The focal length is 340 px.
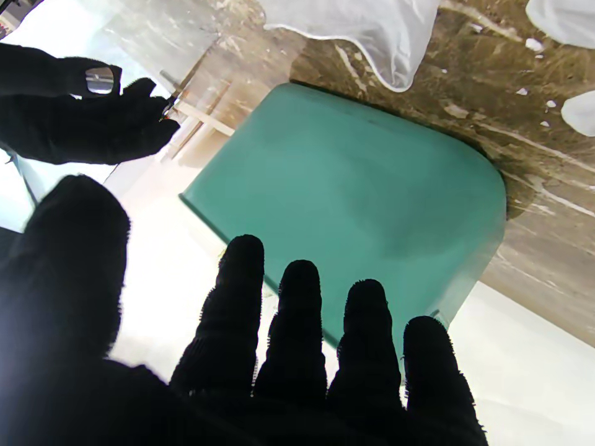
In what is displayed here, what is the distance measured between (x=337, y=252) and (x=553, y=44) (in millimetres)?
136

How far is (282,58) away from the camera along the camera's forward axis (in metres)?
0.278

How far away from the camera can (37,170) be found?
6.751 ft

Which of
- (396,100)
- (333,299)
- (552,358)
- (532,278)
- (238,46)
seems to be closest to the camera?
(333,299)

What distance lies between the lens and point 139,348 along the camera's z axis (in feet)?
2.513

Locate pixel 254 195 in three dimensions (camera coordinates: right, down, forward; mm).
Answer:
(-34, -21, 260)

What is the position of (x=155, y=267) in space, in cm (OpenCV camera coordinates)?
(-36.7, 11.4, 84.6)

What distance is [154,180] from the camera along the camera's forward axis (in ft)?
3.265

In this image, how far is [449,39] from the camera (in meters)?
0.162

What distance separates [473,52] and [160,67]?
614 millimetres

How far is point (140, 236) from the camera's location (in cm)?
92.0

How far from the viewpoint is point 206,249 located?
31.30 inches

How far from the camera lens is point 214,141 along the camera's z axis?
935 millimetres

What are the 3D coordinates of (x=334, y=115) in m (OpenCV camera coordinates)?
(0.027, -0.081, 0.259)

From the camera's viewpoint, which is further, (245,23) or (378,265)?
(245,23)

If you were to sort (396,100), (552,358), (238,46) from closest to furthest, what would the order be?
1. (396,100)
2. (238,46)
3. (552,358)

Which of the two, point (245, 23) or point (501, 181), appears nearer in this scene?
point (501, 181)

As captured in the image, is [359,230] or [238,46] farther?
[238,46]

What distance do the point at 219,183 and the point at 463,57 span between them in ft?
0.627

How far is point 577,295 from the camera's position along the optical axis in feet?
1.082

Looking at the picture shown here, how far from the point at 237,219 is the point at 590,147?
203 millimetres

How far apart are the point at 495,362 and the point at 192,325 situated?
56.2 centimetres

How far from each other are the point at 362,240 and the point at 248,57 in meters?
0.218
